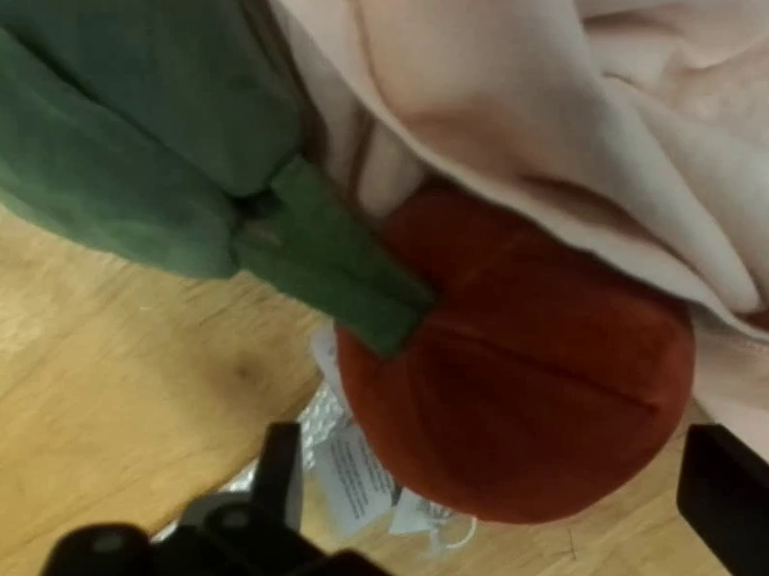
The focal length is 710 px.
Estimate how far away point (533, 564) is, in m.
0.226
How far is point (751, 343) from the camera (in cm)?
18.8
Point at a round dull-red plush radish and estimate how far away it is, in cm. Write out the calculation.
Pixel: (523, 385)
Opposite edges: (437, 502), (572, 249)
Apparent size = sqrt((572 - 437)**2 + (502 - 249)**2) = 287 px
True size ~ 6.0 cm
Depth = focal length * true size / apparent size = 710 * 6.0 / 287 = 14.8 cm
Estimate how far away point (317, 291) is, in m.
0.147
